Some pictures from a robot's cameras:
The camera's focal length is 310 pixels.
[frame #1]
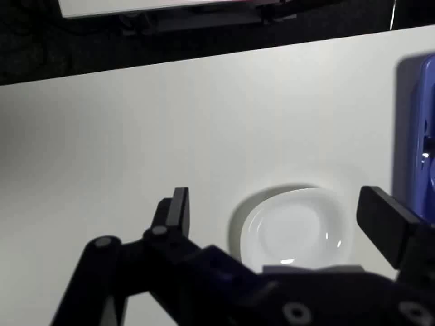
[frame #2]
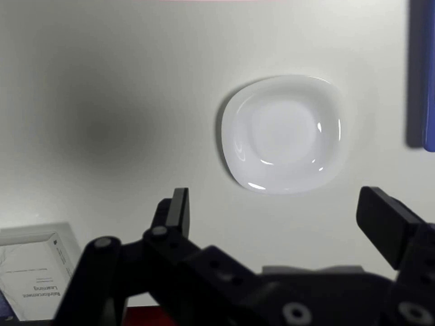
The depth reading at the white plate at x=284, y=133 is 56.3 centimeters.
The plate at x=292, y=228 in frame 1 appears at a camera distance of 58.7 centimeters.
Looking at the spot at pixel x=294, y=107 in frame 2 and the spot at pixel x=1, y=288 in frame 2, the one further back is the spot at pixel x=1, y=288 in frame 2.
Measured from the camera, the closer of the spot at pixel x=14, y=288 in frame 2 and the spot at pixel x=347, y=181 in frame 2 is the spot at pixel x=347, y=181 in frame 2.
